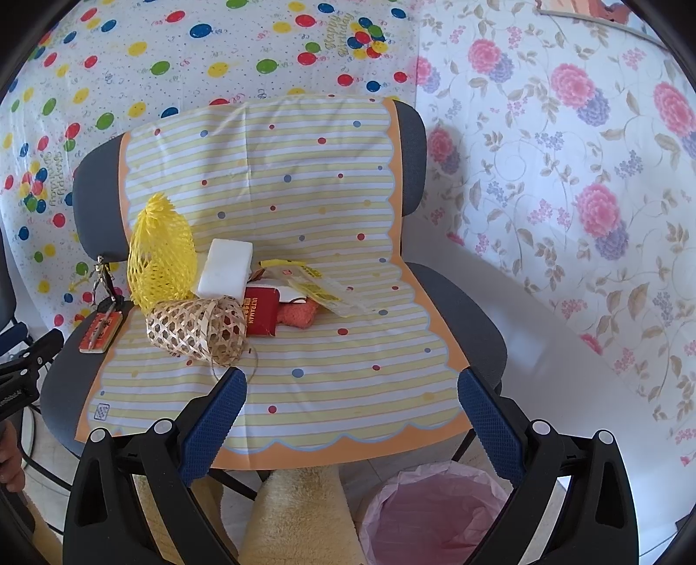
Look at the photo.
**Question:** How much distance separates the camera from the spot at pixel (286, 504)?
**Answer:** 0.275 m.

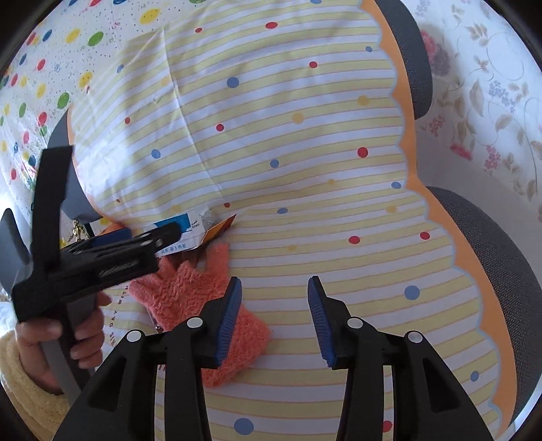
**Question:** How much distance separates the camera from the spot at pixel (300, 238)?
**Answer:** 0.241 m.

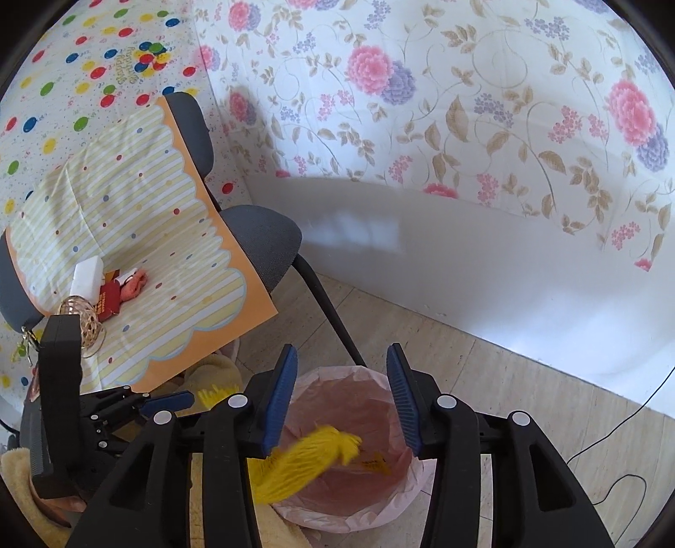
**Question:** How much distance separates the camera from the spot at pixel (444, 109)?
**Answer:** 0.356 m.

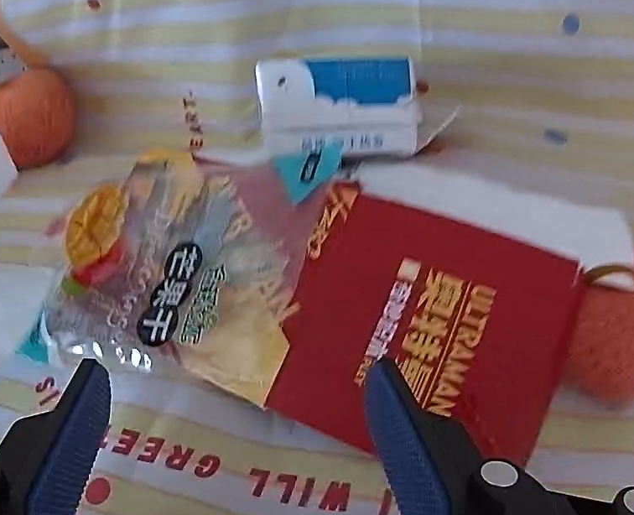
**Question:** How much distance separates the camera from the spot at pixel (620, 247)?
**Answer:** 0.175 m.

